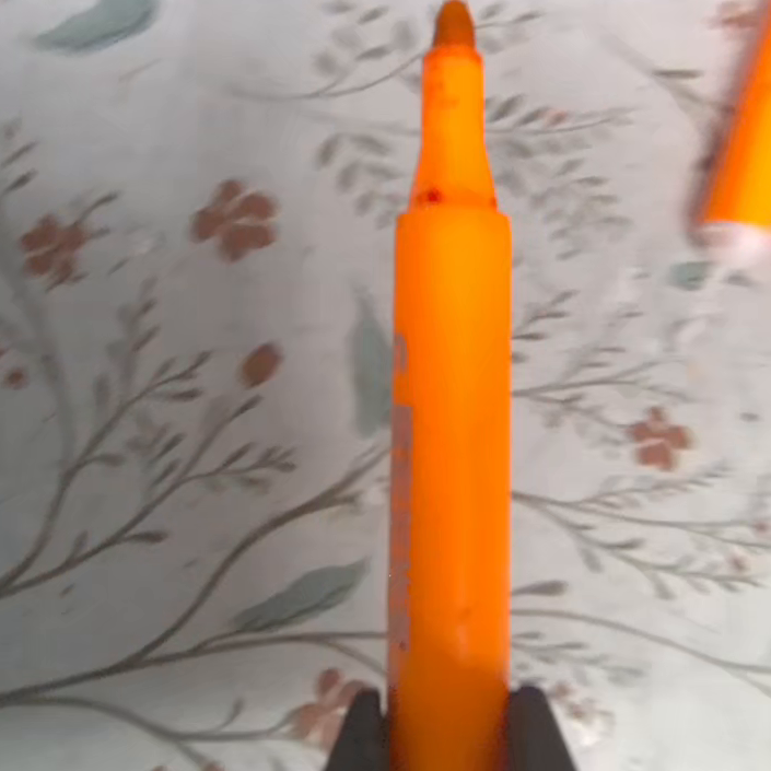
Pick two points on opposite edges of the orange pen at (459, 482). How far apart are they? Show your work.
Real span ≈ 1.3 cm
Edges: (390, 482), (508, 483)
Span in the image = √((508 - 390)² + (483 - 482)²) = 118 px
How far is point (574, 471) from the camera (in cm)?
16.4
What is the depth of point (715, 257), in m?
0.17
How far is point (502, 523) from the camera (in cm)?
7.9
